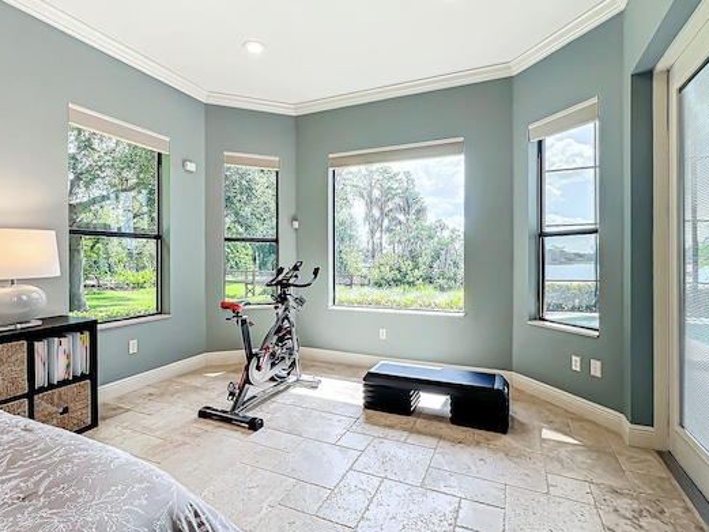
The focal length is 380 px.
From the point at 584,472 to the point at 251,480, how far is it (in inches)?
73.8

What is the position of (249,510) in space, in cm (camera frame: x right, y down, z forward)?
(-51, 119, 187)

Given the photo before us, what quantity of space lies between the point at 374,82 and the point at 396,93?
0.27m

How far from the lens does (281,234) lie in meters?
4.42

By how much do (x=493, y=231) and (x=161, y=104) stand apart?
11.2 ft

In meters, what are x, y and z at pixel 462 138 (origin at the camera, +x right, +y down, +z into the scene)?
(1.06, -1.26, 3.71)

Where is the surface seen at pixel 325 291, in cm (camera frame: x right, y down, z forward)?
(-33, 29, 439)

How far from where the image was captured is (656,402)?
2.38 meters

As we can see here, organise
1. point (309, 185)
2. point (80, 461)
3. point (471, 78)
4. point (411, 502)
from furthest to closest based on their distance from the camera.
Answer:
point (309, 185)
point (471, 78)
point (411, 502)
point (80, 461)

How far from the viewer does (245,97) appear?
417 centimetres

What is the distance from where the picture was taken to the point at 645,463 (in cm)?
224

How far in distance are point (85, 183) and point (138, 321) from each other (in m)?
1.28

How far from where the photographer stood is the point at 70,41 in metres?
2.90

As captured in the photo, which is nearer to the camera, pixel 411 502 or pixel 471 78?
pixel 411 502

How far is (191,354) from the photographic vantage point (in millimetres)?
4058

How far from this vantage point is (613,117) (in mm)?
2620

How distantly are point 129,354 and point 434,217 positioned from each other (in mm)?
3191

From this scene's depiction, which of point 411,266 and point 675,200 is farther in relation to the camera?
point 411,266

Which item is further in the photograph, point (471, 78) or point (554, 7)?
point (471, 78)

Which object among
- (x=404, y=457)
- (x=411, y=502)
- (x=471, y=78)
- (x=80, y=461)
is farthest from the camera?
(x=471, y=78)

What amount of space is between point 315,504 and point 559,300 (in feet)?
8.22

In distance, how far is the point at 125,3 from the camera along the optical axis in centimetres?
264

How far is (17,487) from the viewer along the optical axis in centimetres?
81
